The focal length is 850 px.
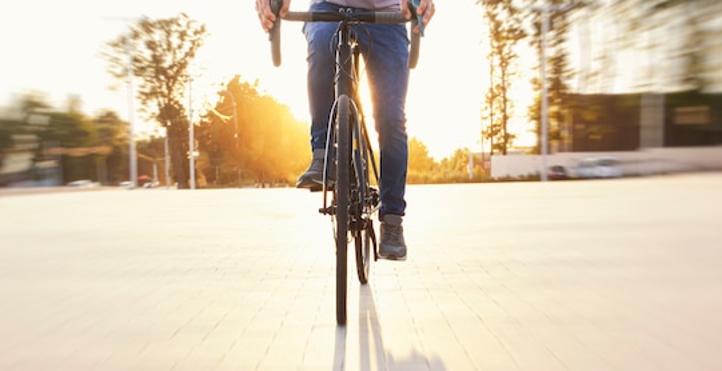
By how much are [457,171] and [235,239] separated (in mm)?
48796

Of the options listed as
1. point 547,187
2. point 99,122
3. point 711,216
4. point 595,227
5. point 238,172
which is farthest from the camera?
point 238,172

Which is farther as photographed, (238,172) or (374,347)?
(238,172)

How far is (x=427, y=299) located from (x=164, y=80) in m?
47.3

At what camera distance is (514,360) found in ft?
11.3

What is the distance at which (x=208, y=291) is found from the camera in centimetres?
523

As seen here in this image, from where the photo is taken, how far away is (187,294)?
16.8ft

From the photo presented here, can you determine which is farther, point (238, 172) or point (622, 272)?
point (238, 172)

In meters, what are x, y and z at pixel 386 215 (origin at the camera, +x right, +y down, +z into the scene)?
(0.15, 0.17, 4.87)

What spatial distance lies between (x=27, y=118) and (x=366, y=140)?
27.6 metres

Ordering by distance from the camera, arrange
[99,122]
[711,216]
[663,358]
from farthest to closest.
[99,122] → [711,216] → [663,358]

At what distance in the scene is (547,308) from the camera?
454 cm

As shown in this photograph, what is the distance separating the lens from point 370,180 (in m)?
4.87

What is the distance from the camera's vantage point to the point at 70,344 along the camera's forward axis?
3823 mm

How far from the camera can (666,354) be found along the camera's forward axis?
139 inches

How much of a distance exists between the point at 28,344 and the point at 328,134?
68.0 inches

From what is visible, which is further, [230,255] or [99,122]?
[99,122]

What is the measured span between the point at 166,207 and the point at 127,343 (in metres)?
12.5

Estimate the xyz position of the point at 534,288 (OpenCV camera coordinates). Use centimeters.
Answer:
(106, 63, 521)

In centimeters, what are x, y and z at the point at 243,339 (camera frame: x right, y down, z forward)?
(-54, 71, 388)

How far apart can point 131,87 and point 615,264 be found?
44.1 m

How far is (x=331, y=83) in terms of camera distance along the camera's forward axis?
4.58 m

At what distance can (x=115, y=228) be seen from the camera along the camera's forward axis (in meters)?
10.5
